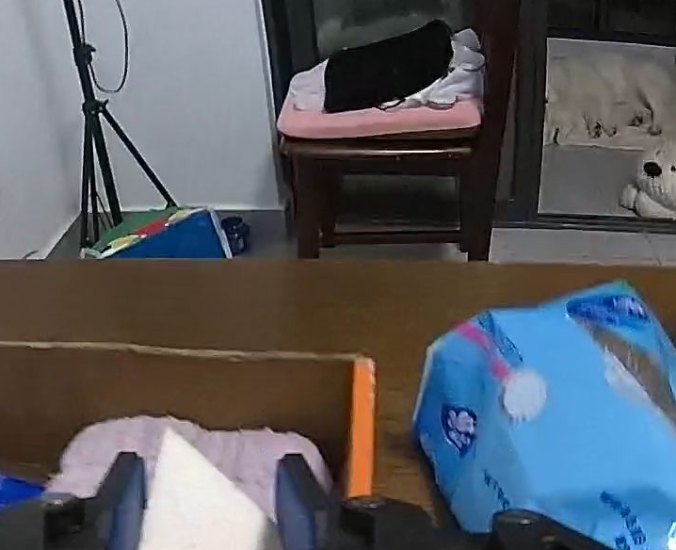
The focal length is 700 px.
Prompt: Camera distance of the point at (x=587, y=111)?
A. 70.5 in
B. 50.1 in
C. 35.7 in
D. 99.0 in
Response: D. 99.0 in

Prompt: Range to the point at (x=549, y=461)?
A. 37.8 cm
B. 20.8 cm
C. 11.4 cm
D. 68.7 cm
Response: B. 20.8 cm

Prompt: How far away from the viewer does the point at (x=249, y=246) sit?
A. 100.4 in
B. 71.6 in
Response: B. 71.6 in

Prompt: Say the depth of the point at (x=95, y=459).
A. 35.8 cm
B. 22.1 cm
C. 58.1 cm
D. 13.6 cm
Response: B. 22.1 cm

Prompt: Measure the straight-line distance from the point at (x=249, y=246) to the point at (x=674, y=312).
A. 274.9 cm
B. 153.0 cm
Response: B. 153.0 cm

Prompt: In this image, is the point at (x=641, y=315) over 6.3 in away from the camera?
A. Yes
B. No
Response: A. Yes

